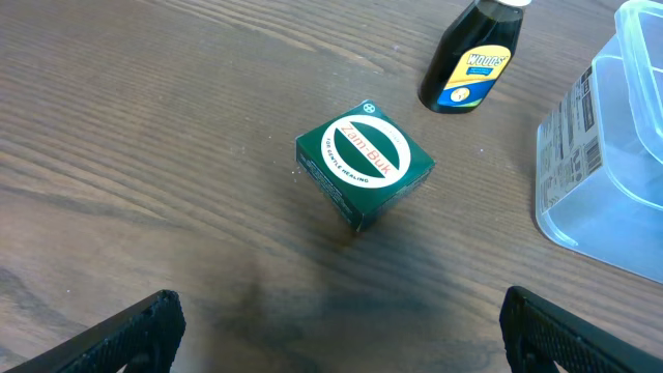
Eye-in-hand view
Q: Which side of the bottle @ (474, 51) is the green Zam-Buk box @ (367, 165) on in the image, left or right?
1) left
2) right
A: 1
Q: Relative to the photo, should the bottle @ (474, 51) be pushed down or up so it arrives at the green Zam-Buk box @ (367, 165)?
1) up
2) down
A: 2
